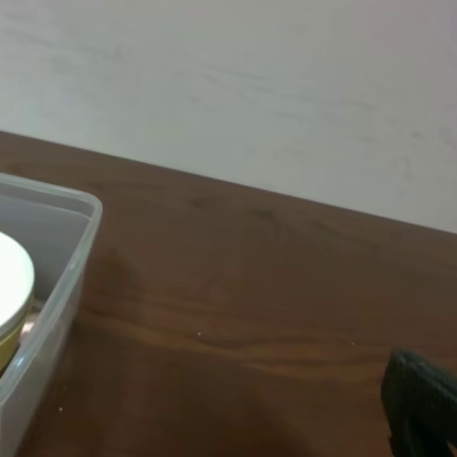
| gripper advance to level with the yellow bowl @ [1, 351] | 10.3 cm |
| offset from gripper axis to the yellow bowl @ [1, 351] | 9.8 cm to the left / 8.4 cm down |
